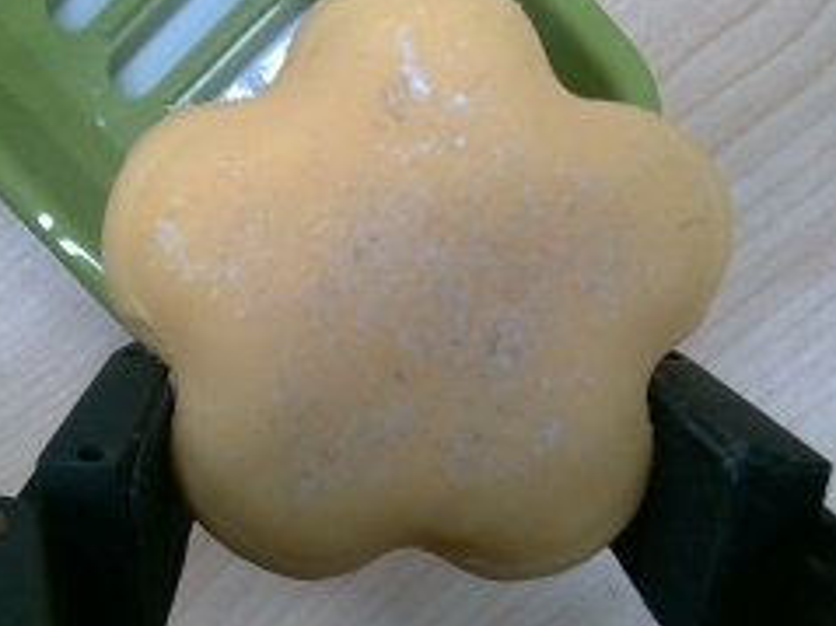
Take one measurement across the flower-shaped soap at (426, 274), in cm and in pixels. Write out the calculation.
Physical size ≈ 5.8 cm
Edges: (222, 541), (567, 92)
Size in pixels = √((567 - 222)² + (541 - 92)²) = 566 px
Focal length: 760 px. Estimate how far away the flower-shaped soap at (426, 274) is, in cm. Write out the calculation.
Depth = focal length · physical size / size in pixels = 760 · 5.8 / 566 = 7.8 cm
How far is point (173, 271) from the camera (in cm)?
7.5
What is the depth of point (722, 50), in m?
0.15
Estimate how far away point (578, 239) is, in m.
0.07
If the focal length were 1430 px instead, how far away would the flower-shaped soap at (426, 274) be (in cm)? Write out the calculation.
Depth = focal length · physical size / size in pixels = 1430 · 5.8 / 566 = 14.7 cm
